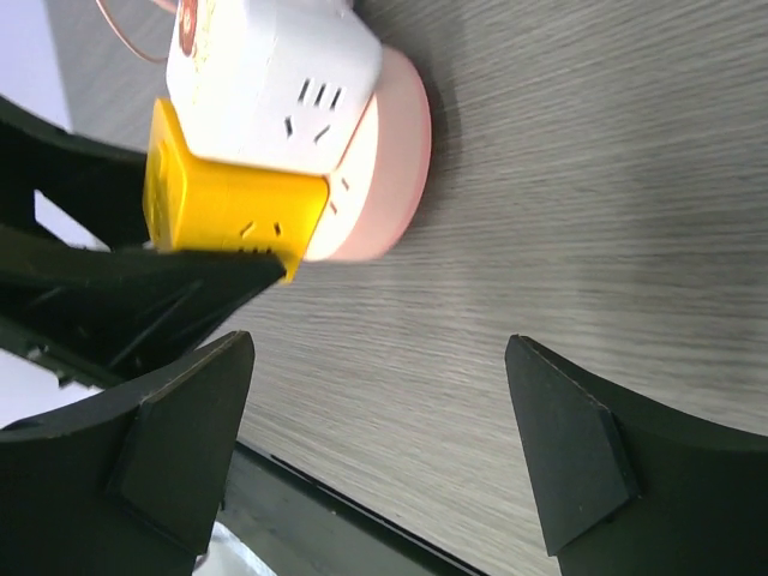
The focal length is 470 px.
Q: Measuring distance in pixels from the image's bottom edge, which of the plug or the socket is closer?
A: the plug
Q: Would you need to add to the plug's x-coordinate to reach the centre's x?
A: yes
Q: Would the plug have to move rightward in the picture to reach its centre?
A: yes
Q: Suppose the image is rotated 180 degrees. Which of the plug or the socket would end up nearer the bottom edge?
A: the socket
